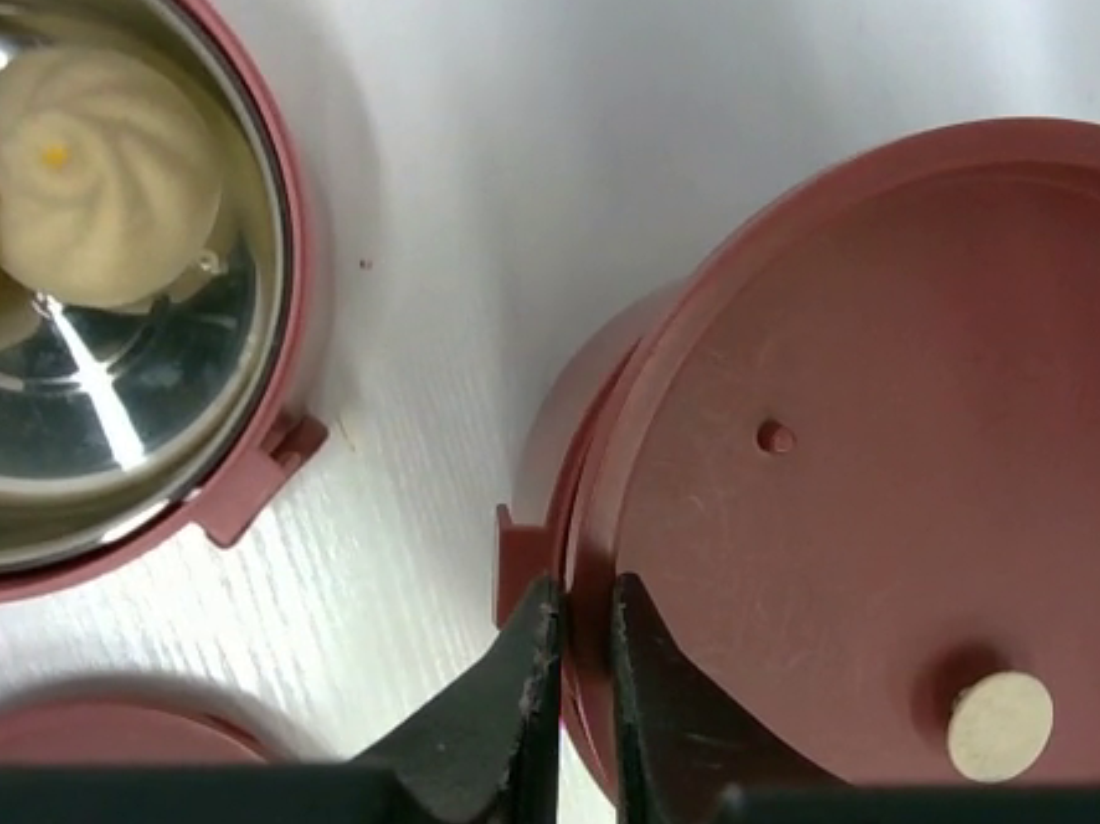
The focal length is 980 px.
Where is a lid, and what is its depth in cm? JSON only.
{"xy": [934, 440], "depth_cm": 16.1}
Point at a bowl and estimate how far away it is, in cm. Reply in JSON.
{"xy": [8, 465], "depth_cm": 24.4}
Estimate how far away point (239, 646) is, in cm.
27.0
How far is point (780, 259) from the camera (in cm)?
14.9
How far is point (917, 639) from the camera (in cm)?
16.6
